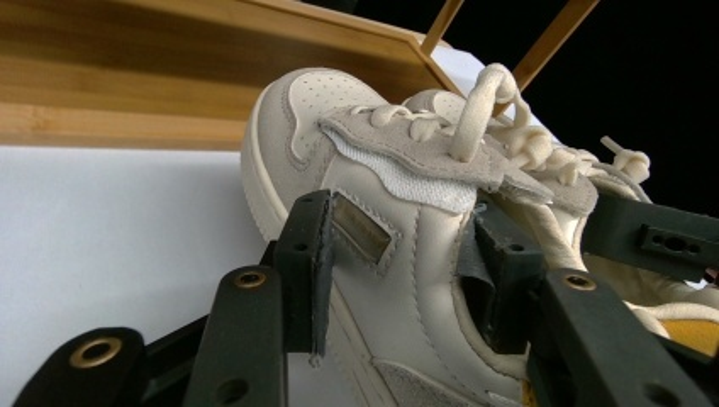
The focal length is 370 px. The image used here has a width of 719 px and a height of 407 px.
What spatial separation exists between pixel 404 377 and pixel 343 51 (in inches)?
14.34

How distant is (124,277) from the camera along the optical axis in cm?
16.0

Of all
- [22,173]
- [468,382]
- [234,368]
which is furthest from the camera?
[22,173]

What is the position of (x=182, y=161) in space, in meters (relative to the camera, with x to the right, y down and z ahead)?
(-0.103, -0.024, 0.213)

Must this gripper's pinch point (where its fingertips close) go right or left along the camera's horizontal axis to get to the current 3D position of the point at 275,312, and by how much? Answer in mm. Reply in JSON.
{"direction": "left", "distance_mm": 23}

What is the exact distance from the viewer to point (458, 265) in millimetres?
84

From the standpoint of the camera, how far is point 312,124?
128mm

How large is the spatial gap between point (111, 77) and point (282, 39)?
165mm

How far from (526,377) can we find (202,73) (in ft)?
0.897

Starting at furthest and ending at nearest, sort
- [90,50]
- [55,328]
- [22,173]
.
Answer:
1. [90,50]
2. [22,173]
3. [55,328]

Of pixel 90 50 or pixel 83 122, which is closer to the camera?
pixel 83 122

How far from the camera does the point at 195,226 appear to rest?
191 mm

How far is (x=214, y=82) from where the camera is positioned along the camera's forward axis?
10.41 inches

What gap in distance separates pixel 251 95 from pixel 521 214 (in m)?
0.224

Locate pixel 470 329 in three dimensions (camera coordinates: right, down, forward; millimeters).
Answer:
(25, 28, 81)

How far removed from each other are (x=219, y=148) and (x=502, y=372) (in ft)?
0.671

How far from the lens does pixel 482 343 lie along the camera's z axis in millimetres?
80

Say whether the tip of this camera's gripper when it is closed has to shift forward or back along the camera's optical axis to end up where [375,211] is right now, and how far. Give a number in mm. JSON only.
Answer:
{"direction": "back", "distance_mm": 19}

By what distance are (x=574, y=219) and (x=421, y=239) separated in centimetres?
6.6

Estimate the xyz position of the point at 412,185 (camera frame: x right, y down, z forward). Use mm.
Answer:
(13, -5, 92)

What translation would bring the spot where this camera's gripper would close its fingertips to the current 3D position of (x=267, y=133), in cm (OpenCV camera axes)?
(-4.3, -3.3, 1.8)

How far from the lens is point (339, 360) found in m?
0.102

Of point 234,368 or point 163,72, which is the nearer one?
point 234,368

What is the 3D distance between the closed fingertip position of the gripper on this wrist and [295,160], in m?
0.038

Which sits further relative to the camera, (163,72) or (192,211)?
(163,72)

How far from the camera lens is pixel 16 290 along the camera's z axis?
0.141 metres

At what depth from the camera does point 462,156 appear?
93 millimetres
